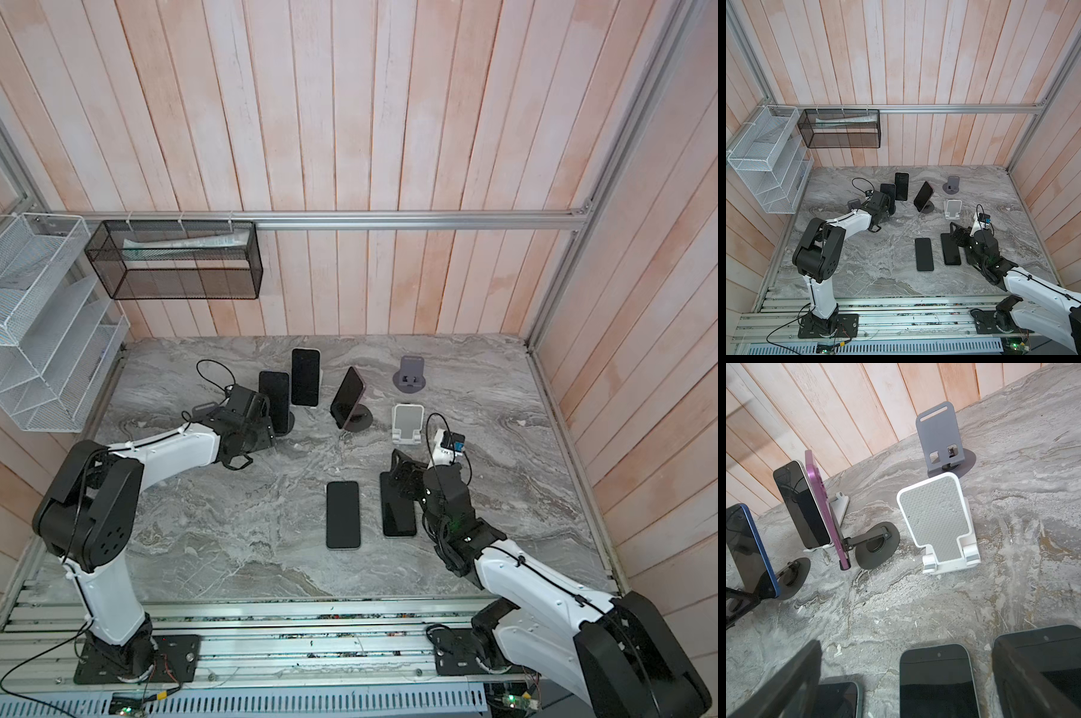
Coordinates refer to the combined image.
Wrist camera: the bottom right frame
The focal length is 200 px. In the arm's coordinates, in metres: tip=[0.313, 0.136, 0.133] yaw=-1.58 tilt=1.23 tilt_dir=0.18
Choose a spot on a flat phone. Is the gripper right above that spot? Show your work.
Flat phone: at (1066, 673)
Where the gripper would land: (964, 681)
Error right in the image ≈ 0.076 m
Error up in the image ≈ 0.000 m
Image right, in the arm's axes = (cos(yaw), sin(yaw)) = (cos(-1.58), sin(-1.58)) = (-0.009, -1.000)
Image up, in the arm's axes = (-sin(yaw), cos(yaw)) = (1.000, -0.009)
Move = error right * image right + error up * image up = 0.076 * (-0.009, -1.000) + 0.000 * (1.000, -0.009) = (-0.001, -0.076) m
Target = tip + move = (0.313, 0.136) + (-0.001, -0.076) = (0.312, 0.060) m
Distance to move = sqrt((-0.001)^2 + (-0.076)^2) = 0.076 m
Lined up (within 0.02 m)? 0.076 >= 0.02, so no
